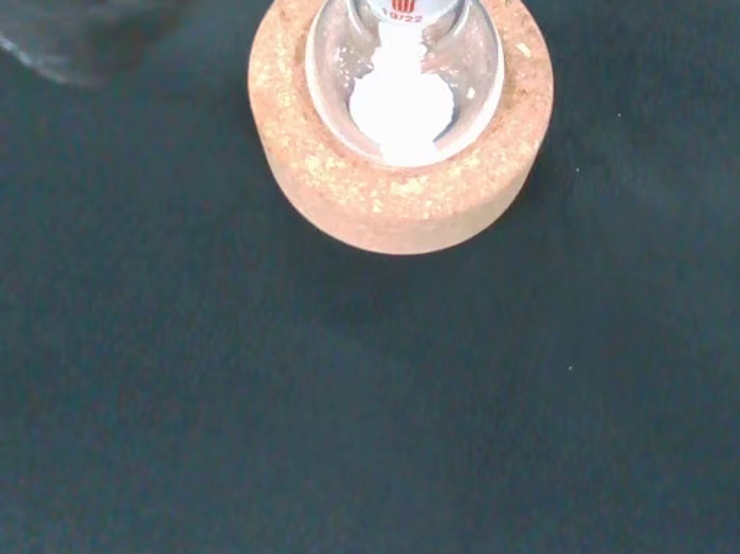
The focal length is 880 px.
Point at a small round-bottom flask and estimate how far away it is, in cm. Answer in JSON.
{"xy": [405, 64], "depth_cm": 20.8}
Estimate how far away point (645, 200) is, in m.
0.257
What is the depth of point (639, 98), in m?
0.266
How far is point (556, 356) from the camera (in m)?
0.241
